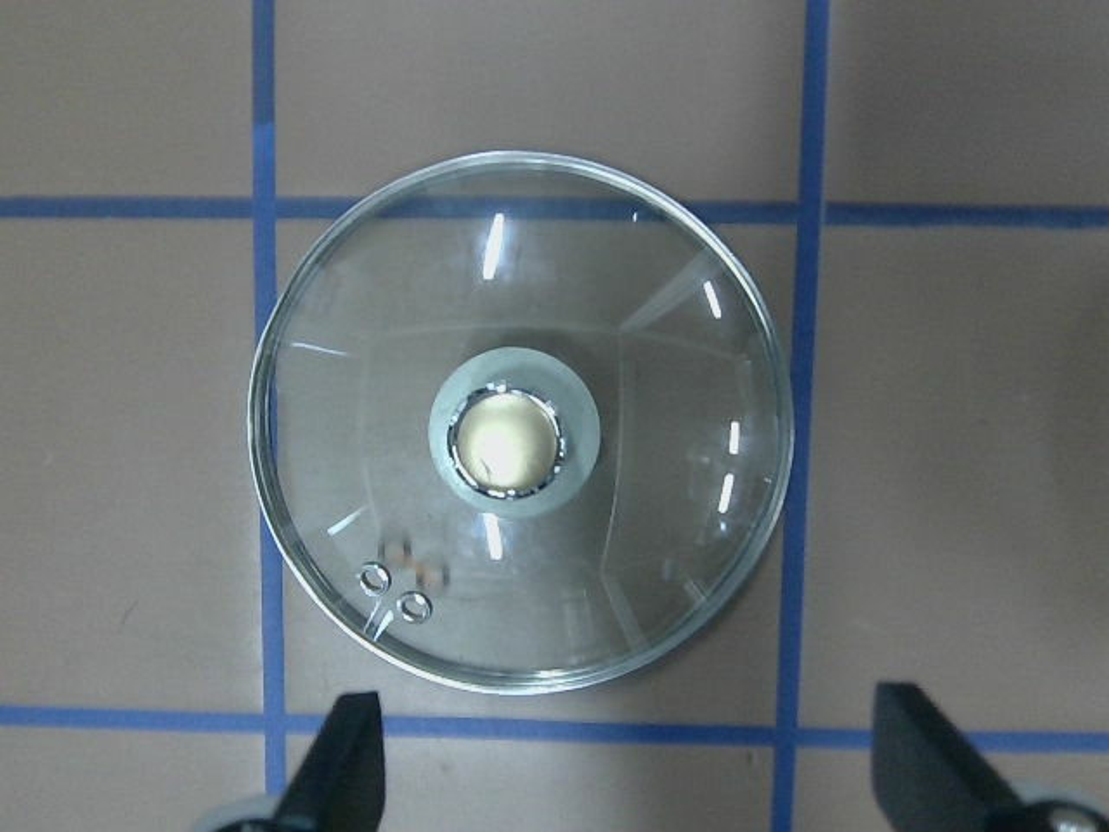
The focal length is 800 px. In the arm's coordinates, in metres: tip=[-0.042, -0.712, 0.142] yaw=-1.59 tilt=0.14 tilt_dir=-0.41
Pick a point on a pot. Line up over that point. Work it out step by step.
Pot: at (347, 311)
Spot straight below the gripper: (567, 559)
Offset right in the image ≈ -0.092 m
Offset up in the image ≈ 0.108 m
Image right, in the arm's axes = (cos(yaw), sin(yaw)) = (cos(-1.59), sin(-1.59)) = (-0.019, -1.000)
Image up, in the arm's axes = (-sin(yaw), cos(yaw)) = (1.000, -0.019)
Move = offset right × image right + offset up × image up = -0.092 × (-0.019, -1.000) + 0.108 × (1.000, -0.019) = (0.110, 0.090) m
Goal = tip + move = (-0.042, -0.712) + (0.110, 0.090) = (0.068, -0.622) m
Length of the move = √(0.110² + 0.090²) = 0.142 m
Lined up before moving (within 0.02 m)? 0.142 ≥ 0.02, so no
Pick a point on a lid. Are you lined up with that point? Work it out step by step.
Lid: at (572, 590)
Spot straight below the gripper: (567, 559)
Offset right in the image ≈ 0.002 m
Offset up in the image ≈ -0.014 m
Image right, in the arm's axes = (cos(yaw), sin(yaw)) = (cos(-1.59), sin(-1.59)) = (-0.019, -1.000)
Image up, in the arm's axes = (-sin(yaw), cos(yaw)) = (1.000, -0.019)
Move = offset right × image right + offset up × image up = 0.002 × (-0.019, -1.000) + (-0.014) × (1.000, -0.019) = (-0.014, -0.002) m
Goal = tip + move = (-0.042, -0.712) + (-0.014, -0.002) = (-0.056, -0.714) m
Length of the move = √((-0.014)² + (-0.002)²) = 0.014 m
Lined up (within 0.02 m)? 0.014 < 0.02, so yes
